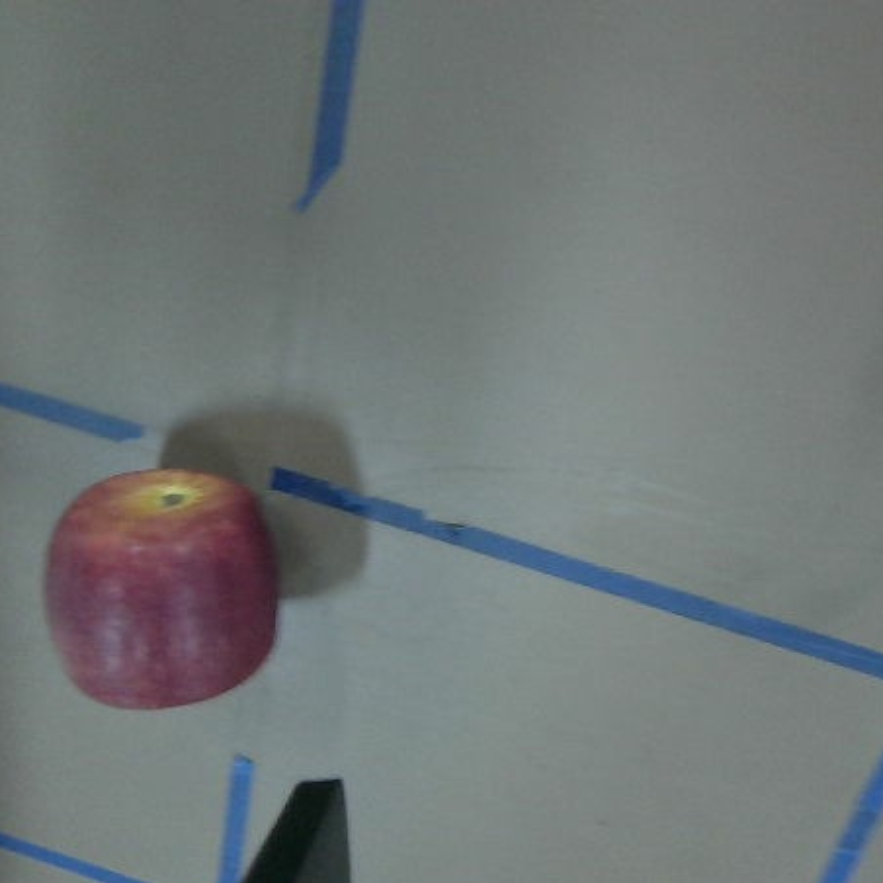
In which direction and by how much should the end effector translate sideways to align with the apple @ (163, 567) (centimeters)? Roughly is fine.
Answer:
13 to the left
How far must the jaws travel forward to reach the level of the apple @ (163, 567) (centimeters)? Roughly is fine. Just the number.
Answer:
13
